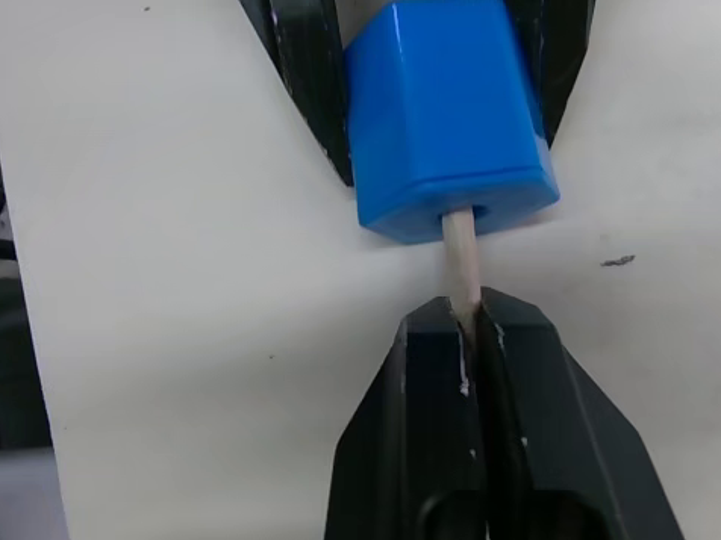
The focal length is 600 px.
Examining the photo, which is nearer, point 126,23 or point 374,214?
point 374,214

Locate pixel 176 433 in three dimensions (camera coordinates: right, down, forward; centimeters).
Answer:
(-3.1, 2.8, 10.4)

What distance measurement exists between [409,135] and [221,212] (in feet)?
0.136

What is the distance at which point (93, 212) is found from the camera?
0.363 ft

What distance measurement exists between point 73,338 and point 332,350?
1.78 inches

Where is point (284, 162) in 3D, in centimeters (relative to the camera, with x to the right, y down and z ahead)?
(-1.4, -2.0, 11.0)

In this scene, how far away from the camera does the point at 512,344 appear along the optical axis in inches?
2.94

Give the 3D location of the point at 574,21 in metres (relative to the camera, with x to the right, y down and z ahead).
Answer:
(0.033, -0.039, 0.089)

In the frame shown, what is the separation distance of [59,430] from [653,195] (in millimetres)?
112

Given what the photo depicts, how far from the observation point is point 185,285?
0.107m

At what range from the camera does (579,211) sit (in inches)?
4.09

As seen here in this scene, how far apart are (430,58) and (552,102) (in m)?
0.023

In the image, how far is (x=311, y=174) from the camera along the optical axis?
10.9 cm

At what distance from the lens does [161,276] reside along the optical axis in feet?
0.354

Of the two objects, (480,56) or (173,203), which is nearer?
(480,56)

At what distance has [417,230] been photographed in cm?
9.7

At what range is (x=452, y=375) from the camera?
0.230 feet

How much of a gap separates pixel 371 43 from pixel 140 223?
0.052 meters

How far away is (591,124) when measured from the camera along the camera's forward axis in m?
0.107

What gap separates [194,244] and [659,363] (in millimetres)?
84
